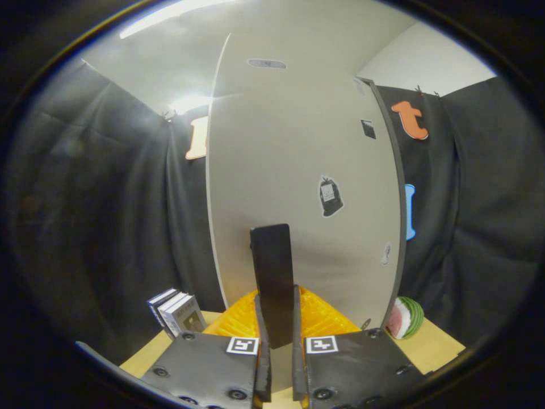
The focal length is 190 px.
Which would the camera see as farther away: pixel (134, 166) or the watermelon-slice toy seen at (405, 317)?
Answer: Pixel (134, 166).
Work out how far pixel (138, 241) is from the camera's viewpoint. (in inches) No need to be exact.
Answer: 30 in.
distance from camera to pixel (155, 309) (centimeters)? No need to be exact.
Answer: 42 cm.
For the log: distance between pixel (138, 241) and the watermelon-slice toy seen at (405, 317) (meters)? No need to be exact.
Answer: 1.22 m.
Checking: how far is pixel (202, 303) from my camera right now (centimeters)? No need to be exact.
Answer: 92 cm.
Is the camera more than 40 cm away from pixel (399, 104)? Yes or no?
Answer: Yes.
